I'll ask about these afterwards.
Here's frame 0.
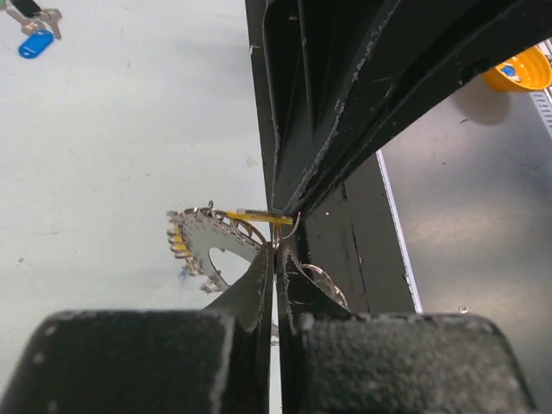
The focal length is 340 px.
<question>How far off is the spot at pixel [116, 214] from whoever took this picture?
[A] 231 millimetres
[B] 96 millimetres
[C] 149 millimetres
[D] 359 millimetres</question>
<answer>[D] 359 millimetres</answer>
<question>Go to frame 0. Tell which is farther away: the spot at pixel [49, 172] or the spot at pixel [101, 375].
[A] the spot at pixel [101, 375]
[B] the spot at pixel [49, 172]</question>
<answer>[B] the spot at pixel [49, 172]</answer>
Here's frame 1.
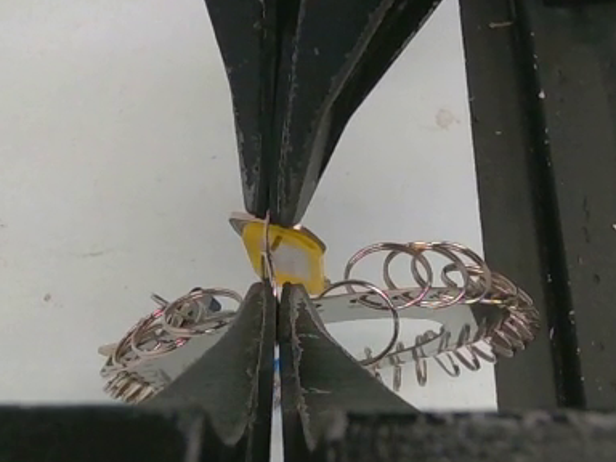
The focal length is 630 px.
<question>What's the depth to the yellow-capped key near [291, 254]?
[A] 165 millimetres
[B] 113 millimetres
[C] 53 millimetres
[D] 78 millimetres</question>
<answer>[A] 165 millimetres</answer>
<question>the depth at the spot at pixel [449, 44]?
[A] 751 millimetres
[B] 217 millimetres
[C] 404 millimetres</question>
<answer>[C] 404 millimetres</answer>
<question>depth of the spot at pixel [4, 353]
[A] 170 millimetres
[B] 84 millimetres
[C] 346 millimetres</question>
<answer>[C] 346 millimetres</answer>
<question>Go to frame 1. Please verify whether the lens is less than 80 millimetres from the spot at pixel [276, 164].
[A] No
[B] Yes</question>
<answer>[A] No</answer>
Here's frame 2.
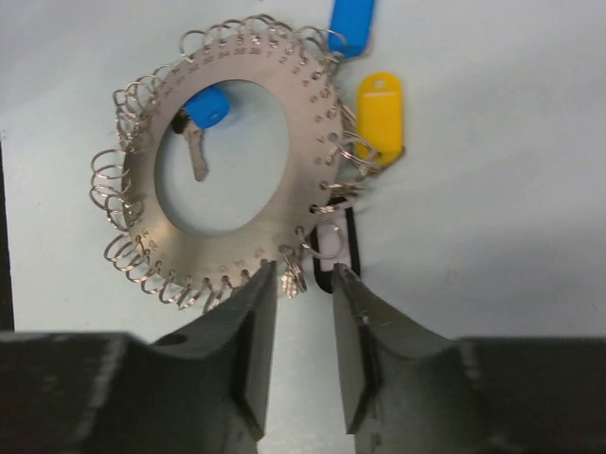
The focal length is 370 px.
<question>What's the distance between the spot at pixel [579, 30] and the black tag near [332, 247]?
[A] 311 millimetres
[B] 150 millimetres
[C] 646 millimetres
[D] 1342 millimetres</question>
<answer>[B] 150 millimetres</answer>
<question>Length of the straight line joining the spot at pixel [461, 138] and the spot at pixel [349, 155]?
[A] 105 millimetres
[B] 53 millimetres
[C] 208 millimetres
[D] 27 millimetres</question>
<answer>[B] 53 millimetres</answer>
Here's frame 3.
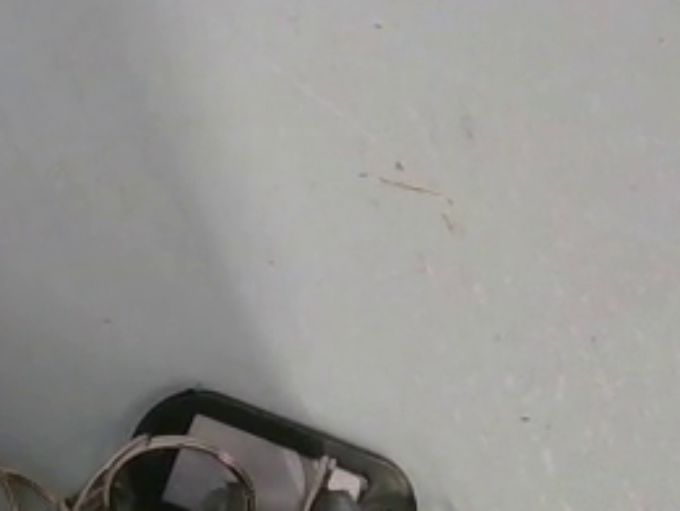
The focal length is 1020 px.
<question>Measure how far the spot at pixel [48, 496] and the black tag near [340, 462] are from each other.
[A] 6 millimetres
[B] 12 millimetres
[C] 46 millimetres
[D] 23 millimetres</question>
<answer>[C] 46 millimetres</answer>
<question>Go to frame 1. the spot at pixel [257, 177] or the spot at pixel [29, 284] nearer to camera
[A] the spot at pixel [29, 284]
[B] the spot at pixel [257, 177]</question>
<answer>[B] the spot at pixel [257, 177]</answer>
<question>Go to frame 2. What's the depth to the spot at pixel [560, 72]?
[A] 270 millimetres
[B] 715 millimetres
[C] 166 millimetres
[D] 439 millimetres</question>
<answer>[C] 166 millimetres</answer>
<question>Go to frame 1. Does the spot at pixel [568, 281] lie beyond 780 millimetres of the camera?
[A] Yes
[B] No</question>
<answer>[B] No</answer>
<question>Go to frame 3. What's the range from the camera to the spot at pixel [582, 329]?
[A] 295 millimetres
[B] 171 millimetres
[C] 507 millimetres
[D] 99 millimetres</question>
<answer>[B] 171 millimetres</answer>
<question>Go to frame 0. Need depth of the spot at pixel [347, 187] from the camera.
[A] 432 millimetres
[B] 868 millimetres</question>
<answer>[A] 432 millimetres</answer>
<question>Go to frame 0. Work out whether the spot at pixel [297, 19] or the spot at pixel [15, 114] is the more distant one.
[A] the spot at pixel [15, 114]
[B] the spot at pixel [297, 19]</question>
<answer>[A] the spot at pixel [15, 114]</answer>
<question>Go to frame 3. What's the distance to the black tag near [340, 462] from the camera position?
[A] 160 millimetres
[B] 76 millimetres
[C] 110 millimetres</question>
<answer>[A] 160 millimetres</answer>
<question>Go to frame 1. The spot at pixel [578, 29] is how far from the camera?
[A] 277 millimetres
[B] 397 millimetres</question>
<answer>[B] 397 millimetres</answer>
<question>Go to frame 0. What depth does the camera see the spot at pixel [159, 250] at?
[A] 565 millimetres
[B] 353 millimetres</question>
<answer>[B] 353 millimetres</answer>
